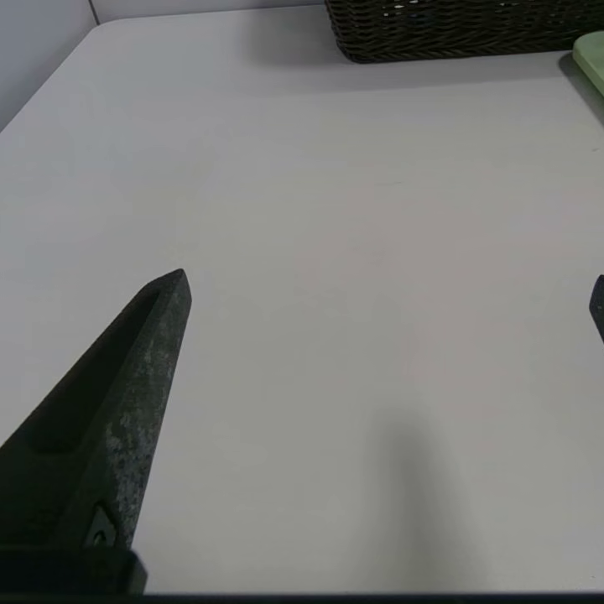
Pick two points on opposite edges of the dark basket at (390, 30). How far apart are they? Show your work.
Actual size ≈ 20.1 cm
Opposite edges: (334, 31), (592, 31)
Size in the image = 592 − 334 = 258 px
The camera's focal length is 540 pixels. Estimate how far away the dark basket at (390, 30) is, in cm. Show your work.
Depth = focal length × actual size / size in the image = 540 × 20.1 / 258 = 42.1 cm
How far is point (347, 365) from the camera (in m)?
0.220
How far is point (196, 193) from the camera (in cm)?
31.5
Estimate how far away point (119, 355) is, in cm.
9.2
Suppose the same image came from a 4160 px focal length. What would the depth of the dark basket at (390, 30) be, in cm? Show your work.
Depth = focal length × actual size / size in the image = 4160 × 20.1 / 258 = 324.1 cm
